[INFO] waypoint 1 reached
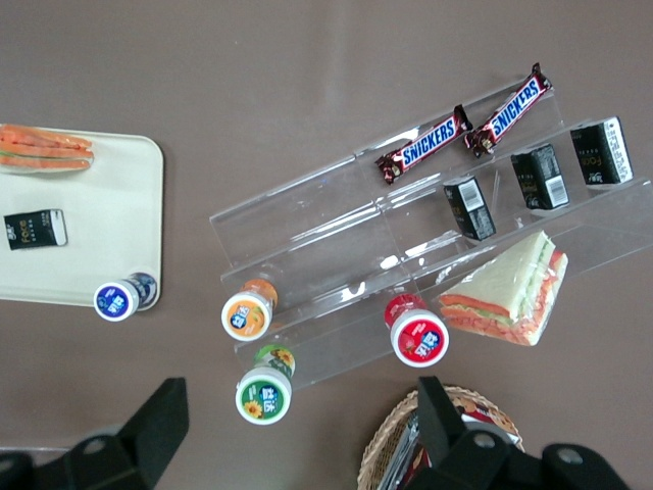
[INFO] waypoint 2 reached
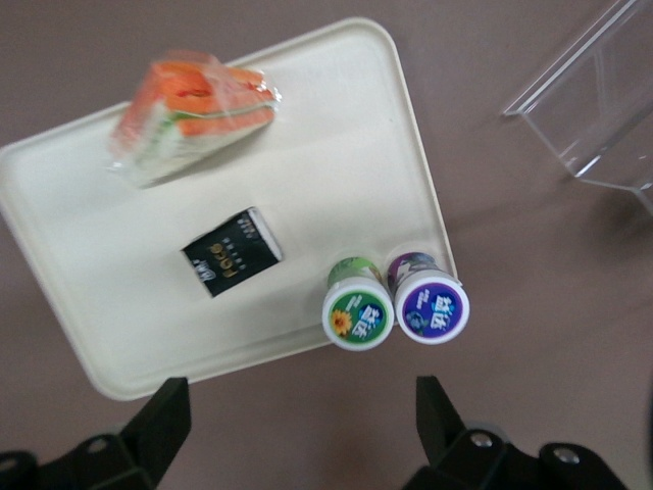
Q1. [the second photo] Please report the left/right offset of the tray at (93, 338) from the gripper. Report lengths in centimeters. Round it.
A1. 24 centimetres to the left

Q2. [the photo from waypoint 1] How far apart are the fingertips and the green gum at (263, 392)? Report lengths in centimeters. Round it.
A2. 27 centimetres

